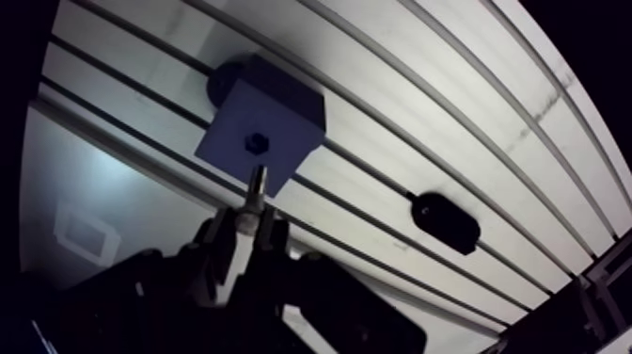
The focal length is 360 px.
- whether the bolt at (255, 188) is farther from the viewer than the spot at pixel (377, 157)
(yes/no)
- no
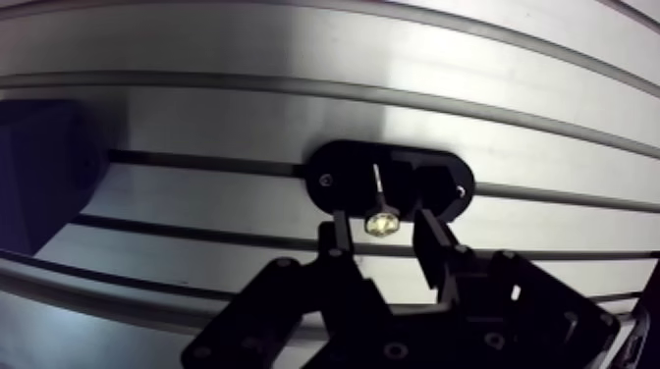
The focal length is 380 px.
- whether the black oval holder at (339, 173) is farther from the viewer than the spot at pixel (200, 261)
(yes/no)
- no
